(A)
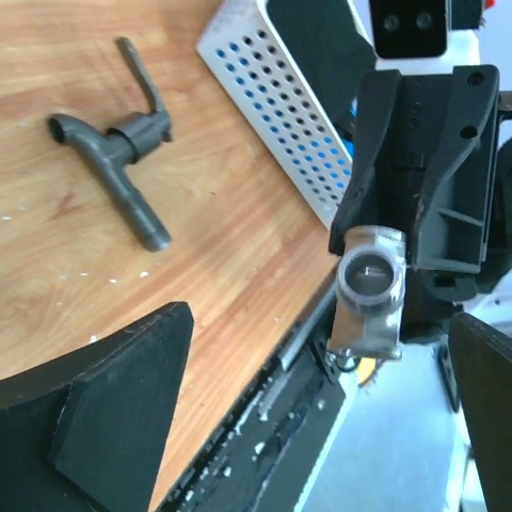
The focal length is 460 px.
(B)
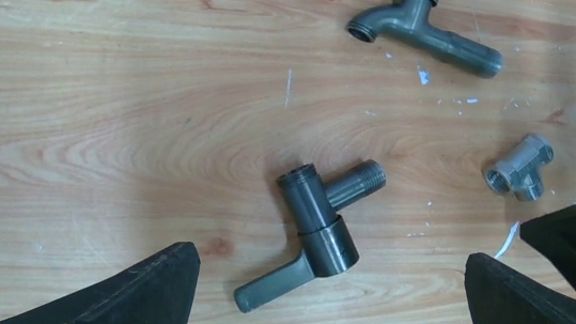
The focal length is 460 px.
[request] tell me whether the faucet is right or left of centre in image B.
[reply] right
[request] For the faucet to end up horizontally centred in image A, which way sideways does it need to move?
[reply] right
